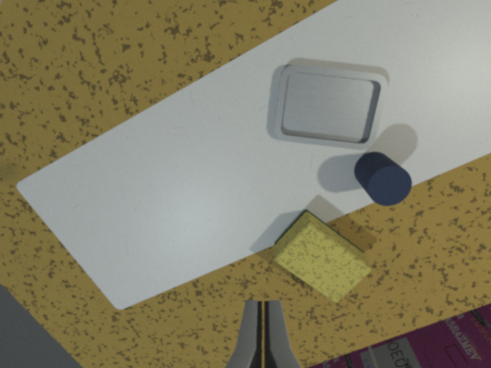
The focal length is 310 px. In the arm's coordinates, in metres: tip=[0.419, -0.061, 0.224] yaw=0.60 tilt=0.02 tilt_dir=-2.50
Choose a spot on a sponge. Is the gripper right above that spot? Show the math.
Sponge: at (321, 256)
Where the gripper would land: (268, 147)
Offset right in the image ≈ 0.062 m
Offset up in the image ≈ -0.121 m
Image right, in the arm's axes = (cos(yaw), sin(yaw)) = (cos(0.60), sin(0.60)) = (0.825, 0.565)
Image up, in the arm's axes = (-sin(yaw), cos(yaw)) = (-0.565, 0.825)
Move = offset right × image right + offset up × image up = 0.062 × (0.825, 0.565) + (-0.121) × (-0.565, 0.825) = (0.120, -0.065) m
Target = tip + move = (0.419, -0.061) + (0.120, -0.065) = (0.539, -0.126) m
Distance to move = √(0.120² + (-0.065)²) = 0.136 m
Lined up (within 0.02 m)? 0.136 ≥ 0.02, so no
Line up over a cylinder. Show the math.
Cylinder: at (383, 179)
Where the gripper would land: (268, 147)
Offset right in the image ≈ 0.115 m
Offset up in the image ≈ -0.019 m
Image right, in the arm's axes = (cos(yaw), sin(yaw)) = (cos(0.60), sin(0.60)) = (0.825, 0.565)
Image up, in the arm's axes = (-sin(yaw), cos(yaw)) = (-0.565, 0.825)
Move = offset right × image right + offset up × image up = 0.115 × (0.825, 0.565) + (-0.019) × (-0.565, 0.825) = (0.106, 0.049) m
Target = tip + move = (0.419, -0.061) + (0.106, 0.049) = (0.525, -0.012) m
Distance to move = √(0.106² + 0.049²) = 0.117 m
Lined up to begin with (within 0.02 m)? 0.117 ≥ 0.02, so no
